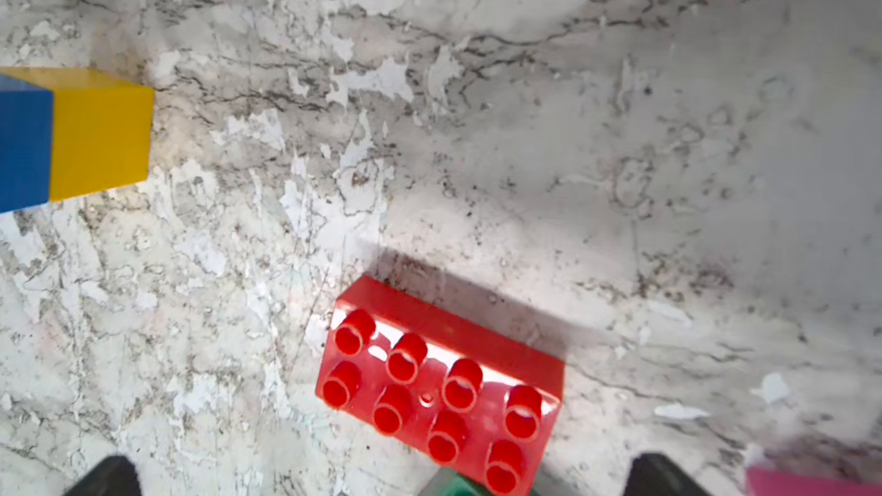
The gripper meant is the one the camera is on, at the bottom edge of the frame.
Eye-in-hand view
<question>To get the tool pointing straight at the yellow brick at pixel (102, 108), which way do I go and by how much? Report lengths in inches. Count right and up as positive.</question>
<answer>(-3.3, 1.3)</answer>
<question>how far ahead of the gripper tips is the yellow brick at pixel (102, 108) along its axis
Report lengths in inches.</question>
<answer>3.8</answer>
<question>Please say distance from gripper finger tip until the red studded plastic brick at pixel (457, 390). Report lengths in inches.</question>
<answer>2.0</answer>
